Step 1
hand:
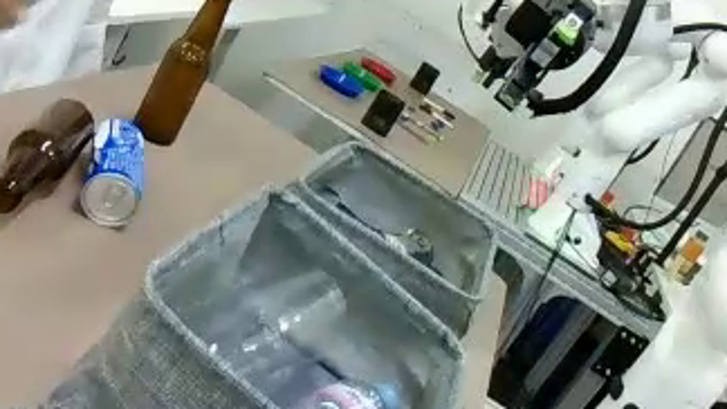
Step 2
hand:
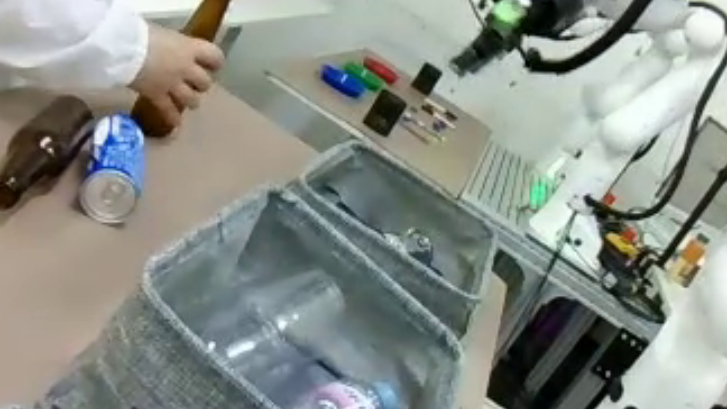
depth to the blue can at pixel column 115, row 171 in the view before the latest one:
69.1 cm.
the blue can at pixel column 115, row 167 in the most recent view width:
5.2 cm.
